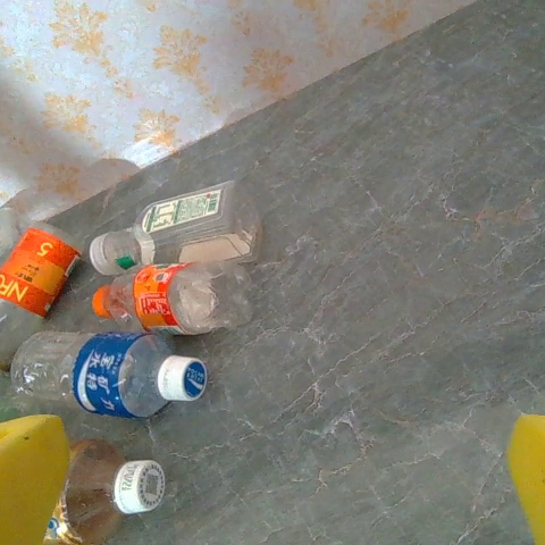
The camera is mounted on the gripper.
Please work out how wide the blue-labelled bottle @ (126, 375) is.
5.8 cm

The blue-labelled bottle @ (126, 375) — depth?
30.6 cm

How much is the width of the white cap @ (139, 488)?
3.2 cm

